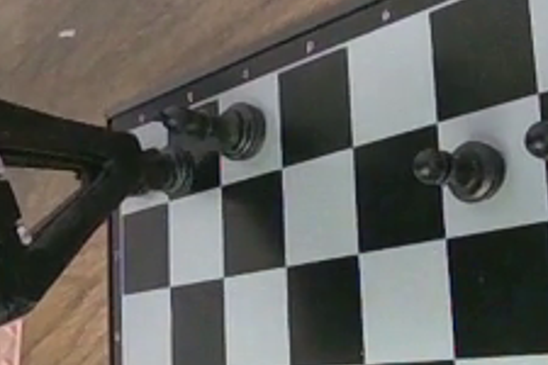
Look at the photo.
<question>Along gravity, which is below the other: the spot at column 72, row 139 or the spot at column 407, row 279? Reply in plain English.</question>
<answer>The spot at column 407, row 279 is lower.</answer>
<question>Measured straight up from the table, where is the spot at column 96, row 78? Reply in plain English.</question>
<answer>Its height is 0.0 centimetres.</answer>
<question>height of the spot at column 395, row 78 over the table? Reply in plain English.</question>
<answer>It's 1.7 centimetres up.</answer>
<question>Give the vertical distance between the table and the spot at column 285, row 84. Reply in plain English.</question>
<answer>Its height is 1.7 centimetres.</answer>
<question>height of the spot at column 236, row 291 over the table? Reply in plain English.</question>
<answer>It's 1.7 centimetres up.</answer>
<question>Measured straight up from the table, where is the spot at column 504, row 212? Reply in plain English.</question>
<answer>It's 1.7 centimetres up.</answer>
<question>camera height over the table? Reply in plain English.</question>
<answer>The camera is at 21.7 centimetres.</answer>
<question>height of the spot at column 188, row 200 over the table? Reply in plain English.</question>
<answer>Its height is 1.6 centimetres.</answer>
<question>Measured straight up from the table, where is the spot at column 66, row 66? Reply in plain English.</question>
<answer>Its height is 0.0 centimetres.</answer>
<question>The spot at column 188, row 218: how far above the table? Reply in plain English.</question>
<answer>It's 1.6 centimetres up.</answer>
